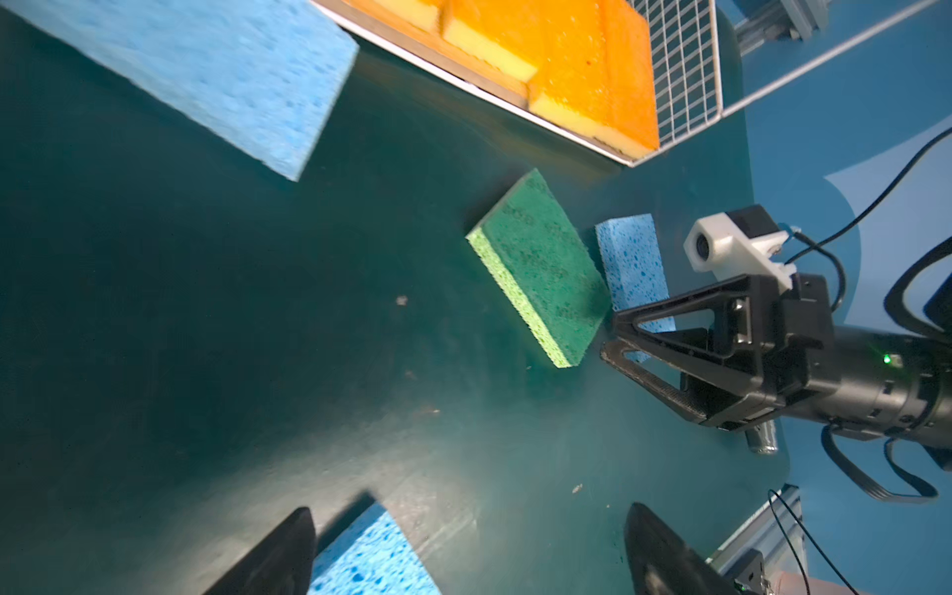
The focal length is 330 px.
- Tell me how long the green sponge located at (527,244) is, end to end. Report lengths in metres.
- I'd say 0.116 metres.
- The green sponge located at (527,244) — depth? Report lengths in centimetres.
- 21.5 centimetres.
